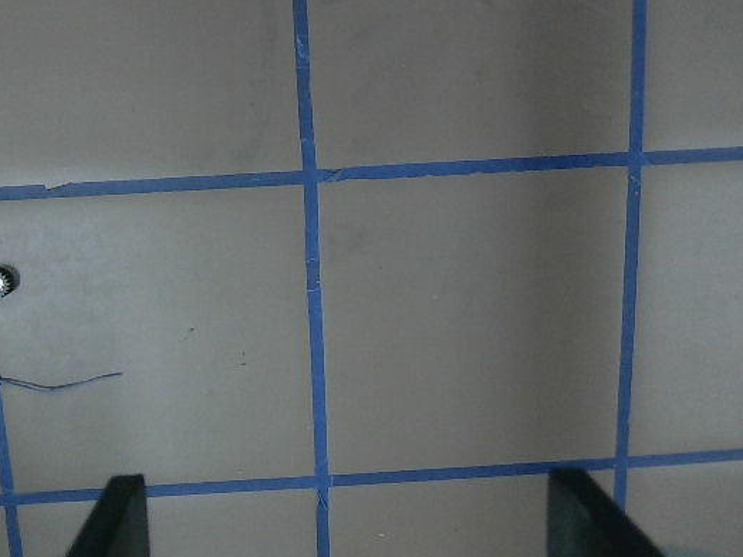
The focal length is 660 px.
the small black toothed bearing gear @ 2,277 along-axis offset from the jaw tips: 325 mm
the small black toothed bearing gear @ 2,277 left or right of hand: left
